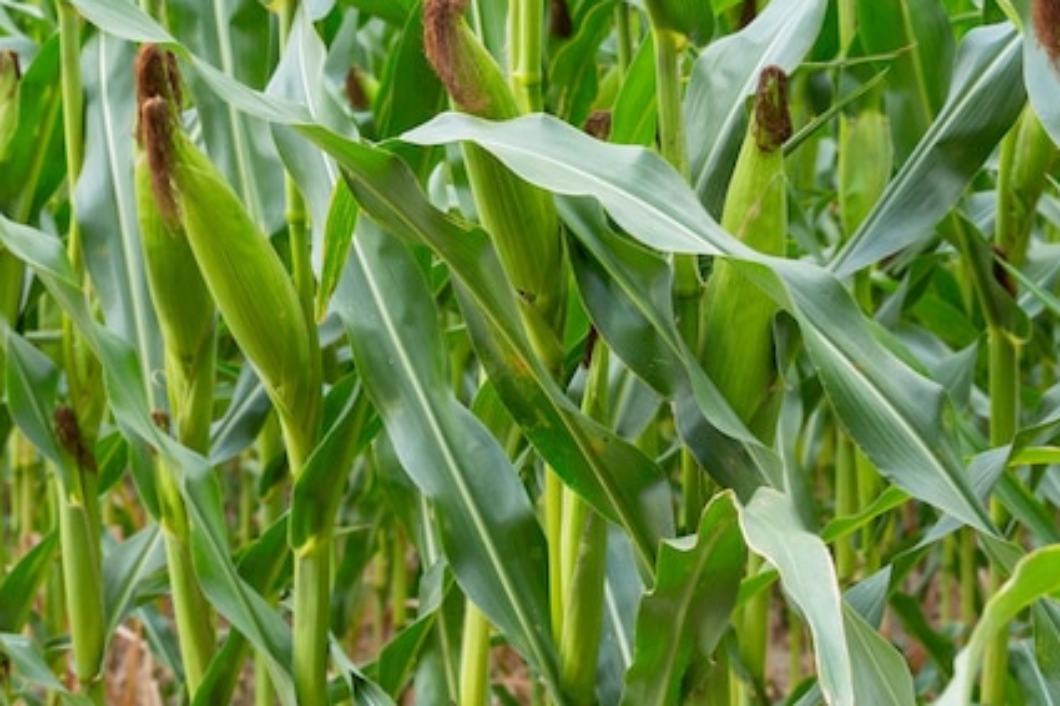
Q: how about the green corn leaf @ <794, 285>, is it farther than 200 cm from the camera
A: No.
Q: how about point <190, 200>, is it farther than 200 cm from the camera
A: No.
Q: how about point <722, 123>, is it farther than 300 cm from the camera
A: No.
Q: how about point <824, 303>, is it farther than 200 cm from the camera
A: No.
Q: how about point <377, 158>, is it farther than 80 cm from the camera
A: Yes.
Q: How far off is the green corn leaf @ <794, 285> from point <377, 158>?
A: 251 mm.
